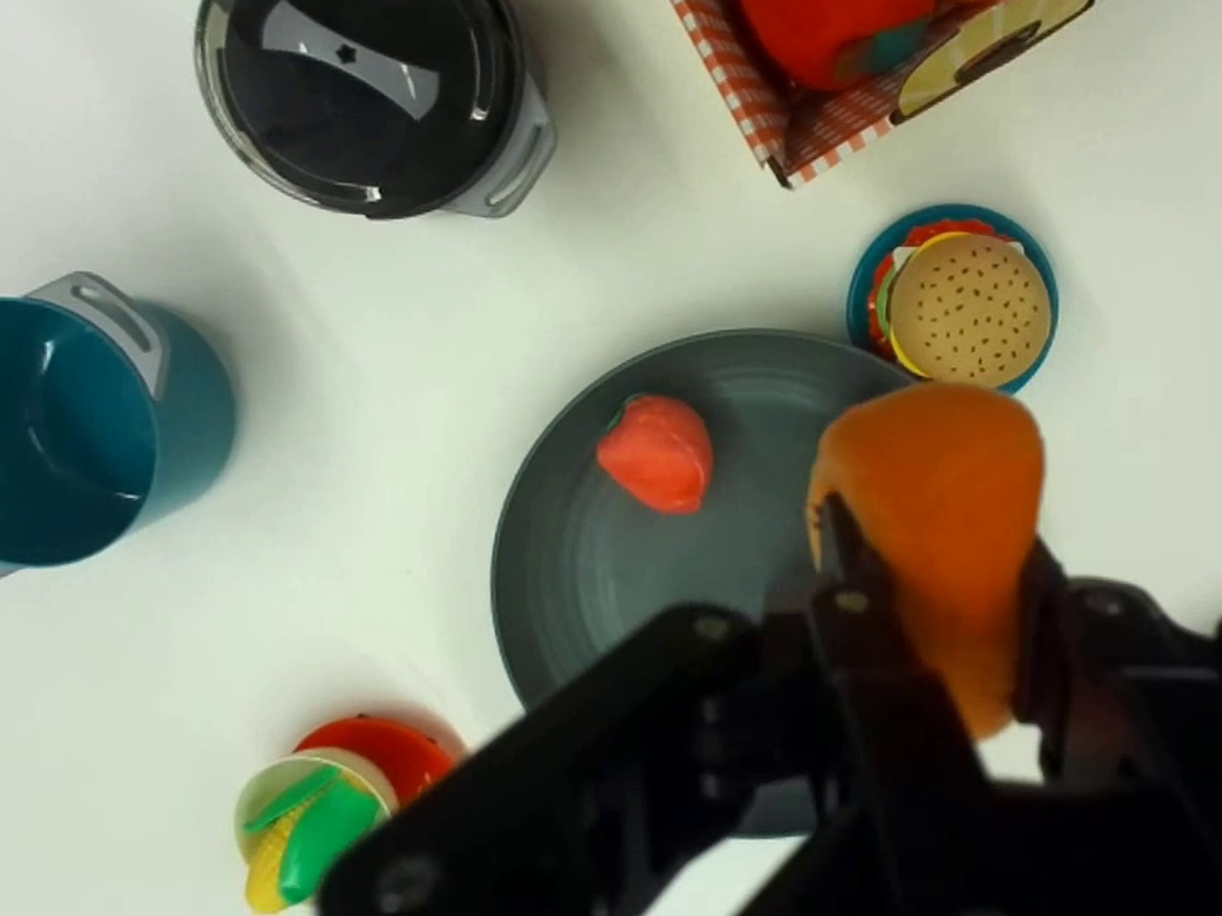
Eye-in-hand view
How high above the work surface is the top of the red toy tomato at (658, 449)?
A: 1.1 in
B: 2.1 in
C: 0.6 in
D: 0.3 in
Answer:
B
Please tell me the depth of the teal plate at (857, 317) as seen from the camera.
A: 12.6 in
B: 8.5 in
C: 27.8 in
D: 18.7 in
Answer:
D
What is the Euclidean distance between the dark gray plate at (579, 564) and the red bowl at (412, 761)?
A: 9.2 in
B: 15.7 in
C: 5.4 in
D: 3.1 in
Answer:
C
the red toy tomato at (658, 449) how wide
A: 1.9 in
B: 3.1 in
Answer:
A
